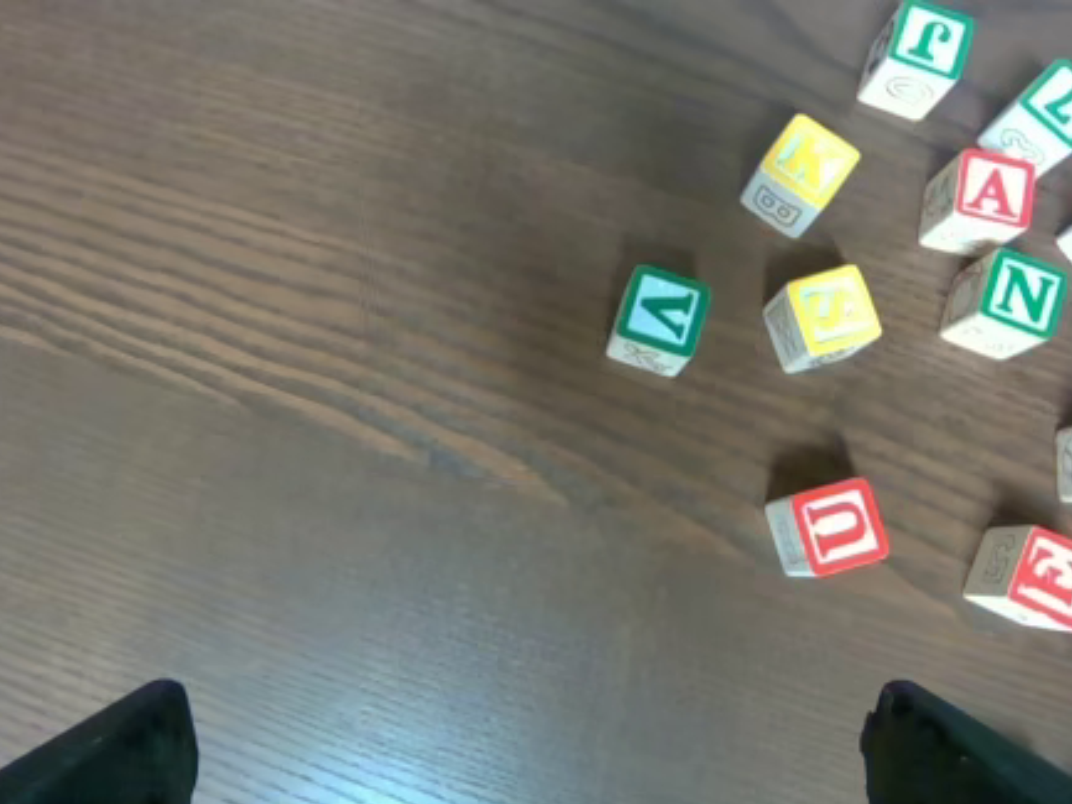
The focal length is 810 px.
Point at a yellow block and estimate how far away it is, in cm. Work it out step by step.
Pixel: (810, 159)
Endpoints: (780, 139), (841, 182)
Apparent span = sqrt((841 - 780)^2 + (182 - 139)^2) = 75 px
Physical span: about 2.9 cm
Distance from the camera = focal length * physical span / apparent span = 810 * 2.9 / 75 = 31.3 cm
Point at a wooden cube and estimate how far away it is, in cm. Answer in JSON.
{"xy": [1038, 570], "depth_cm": 28.9}
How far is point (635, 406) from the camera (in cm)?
32.6
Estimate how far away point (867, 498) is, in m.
0.291
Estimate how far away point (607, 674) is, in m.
0.310
